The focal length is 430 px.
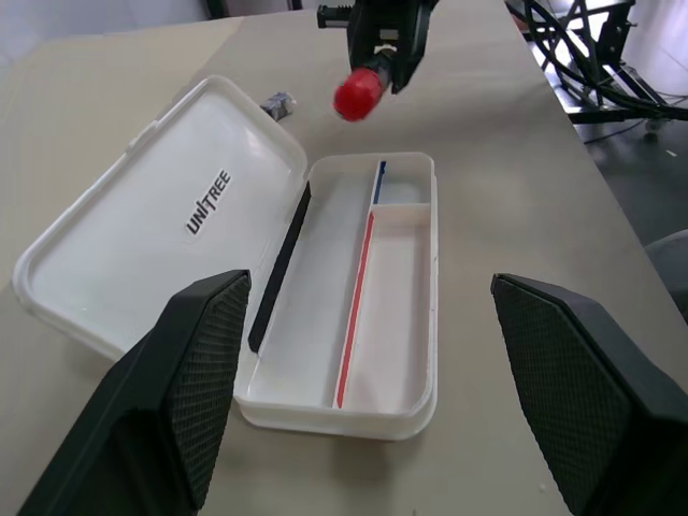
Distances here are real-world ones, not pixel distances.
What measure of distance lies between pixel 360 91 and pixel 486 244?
0.111 metres

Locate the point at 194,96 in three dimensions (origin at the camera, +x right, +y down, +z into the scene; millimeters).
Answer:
(-89, -98, 254)

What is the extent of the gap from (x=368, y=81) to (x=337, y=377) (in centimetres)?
15.9

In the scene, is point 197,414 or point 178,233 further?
point 178,233

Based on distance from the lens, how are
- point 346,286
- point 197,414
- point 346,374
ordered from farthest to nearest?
point 346,286 > point 346,374 > point 197,414

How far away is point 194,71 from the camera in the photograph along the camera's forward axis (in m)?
0.515

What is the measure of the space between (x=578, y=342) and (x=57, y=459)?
0.255 ft

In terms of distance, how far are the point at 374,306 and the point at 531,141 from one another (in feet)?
0.664

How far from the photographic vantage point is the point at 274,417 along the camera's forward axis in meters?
0.171

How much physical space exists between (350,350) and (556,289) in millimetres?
121

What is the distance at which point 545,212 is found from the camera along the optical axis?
0.259m

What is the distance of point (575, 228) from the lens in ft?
0.804

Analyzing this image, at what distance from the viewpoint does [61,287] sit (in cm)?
15.2

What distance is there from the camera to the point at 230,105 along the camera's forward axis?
278mm

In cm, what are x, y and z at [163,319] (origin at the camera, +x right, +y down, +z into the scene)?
(-3.1, 1.1, 7.3)

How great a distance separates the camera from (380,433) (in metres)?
0.163

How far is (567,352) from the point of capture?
7.1 centimetres

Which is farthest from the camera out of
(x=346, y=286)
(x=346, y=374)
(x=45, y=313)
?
(x=346, y=286)

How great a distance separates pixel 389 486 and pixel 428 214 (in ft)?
0.493

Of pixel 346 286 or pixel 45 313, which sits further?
pixel 346 286

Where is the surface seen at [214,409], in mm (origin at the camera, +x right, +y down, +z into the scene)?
(-23, 27, 76)

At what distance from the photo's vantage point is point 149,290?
0.582 ft
